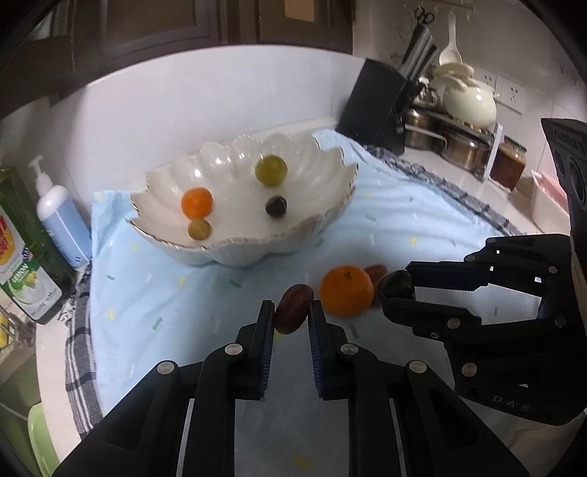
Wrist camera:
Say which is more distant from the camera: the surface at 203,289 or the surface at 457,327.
surface at 203,289
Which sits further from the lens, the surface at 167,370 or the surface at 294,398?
surface at 294,398
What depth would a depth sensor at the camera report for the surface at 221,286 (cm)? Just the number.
21.5
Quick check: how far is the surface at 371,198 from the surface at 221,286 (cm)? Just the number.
24.8
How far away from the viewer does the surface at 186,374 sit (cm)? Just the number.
6.7
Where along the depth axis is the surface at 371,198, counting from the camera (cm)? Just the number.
32.2
